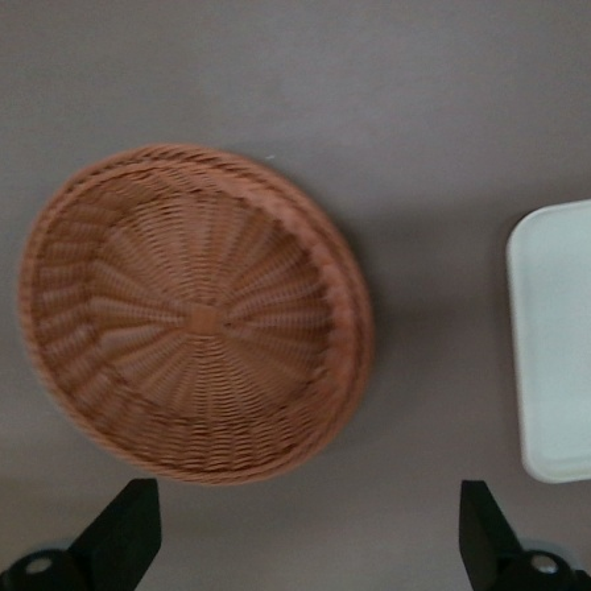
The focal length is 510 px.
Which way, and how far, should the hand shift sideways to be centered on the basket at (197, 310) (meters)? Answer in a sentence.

To line the gripper up with the basket at (197, 310), it needs to move 0.124 meters left.

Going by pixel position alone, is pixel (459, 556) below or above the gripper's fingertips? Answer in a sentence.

In the camera image, pixel (459, 556) is below the gripper's fingertips.

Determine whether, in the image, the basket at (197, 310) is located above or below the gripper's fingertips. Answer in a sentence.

In the image, the basket at (197, 310) is above the gripper's fingertips.

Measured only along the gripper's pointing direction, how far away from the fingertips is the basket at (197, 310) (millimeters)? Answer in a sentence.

Counting only the direction the gripper points, the basket at (197, 310) is ahead of the jaw tips by 298 millimeters.

